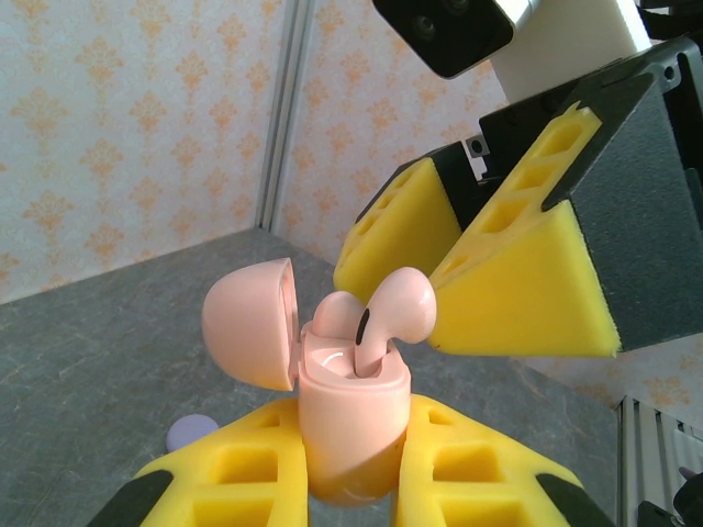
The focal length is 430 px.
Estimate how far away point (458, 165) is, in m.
0.164
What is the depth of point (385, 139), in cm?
75.0
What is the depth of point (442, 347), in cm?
9.9
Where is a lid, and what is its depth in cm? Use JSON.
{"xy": [249, 307], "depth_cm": 8.0}
